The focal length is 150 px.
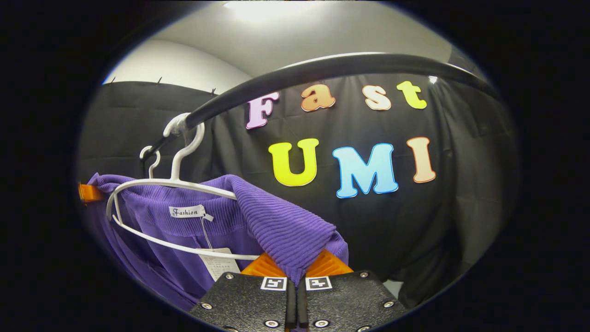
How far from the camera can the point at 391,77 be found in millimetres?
738

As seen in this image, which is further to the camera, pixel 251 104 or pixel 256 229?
pixel 251 104

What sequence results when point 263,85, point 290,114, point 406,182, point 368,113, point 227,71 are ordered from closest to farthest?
1. point 263,85
2. point 406,182
3. point 368,113
4. point 290,114
5. point 227,71

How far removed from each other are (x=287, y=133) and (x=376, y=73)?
957 mm

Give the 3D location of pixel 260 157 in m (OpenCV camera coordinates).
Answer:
(-0.254, -0.103, 1.040)

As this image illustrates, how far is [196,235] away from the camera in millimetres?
139

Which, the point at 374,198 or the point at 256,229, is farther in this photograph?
the point at 374,198

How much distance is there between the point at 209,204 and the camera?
15.4 centimetres

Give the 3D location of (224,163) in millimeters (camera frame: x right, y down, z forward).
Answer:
(-547, -53, 1039)

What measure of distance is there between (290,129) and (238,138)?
0.429 metres

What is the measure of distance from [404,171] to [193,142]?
97.7 centimetres

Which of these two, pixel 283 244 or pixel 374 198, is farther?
pixel 374 198

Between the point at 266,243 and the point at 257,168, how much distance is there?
3.184ft

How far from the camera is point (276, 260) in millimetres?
88

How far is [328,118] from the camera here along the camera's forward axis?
0.904m

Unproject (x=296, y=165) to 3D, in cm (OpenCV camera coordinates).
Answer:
(0.6, -3.5, 95.7)

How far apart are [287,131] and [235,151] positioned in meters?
0.440

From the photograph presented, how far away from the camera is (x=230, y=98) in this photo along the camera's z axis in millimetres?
103

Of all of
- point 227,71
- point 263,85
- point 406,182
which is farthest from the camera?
point 227,71

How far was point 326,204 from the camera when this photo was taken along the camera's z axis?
85.3cm

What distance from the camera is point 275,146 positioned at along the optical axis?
101.1cm

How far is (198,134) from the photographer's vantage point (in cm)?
15.0

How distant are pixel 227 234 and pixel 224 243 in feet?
0.053
